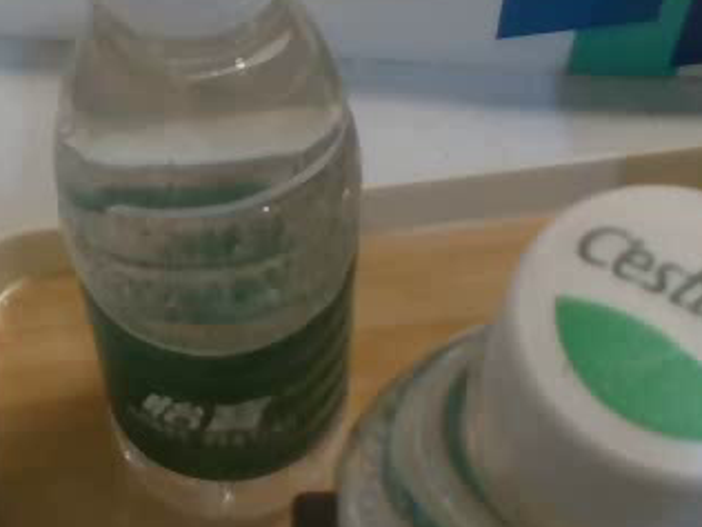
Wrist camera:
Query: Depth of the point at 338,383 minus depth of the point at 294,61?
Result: 8.8 centimeters.
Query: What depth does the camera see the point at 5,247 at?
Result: 37.8 centimeters.
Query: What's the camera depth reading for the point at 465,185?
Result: 39.9 centimeters.
